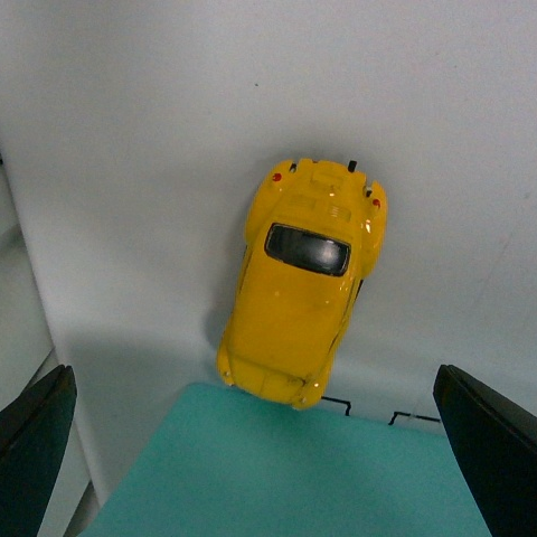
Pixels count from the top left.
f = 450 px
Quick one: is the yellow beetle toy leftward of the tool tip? No.
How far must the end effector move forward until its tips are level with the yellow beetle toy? 0.043 metres.
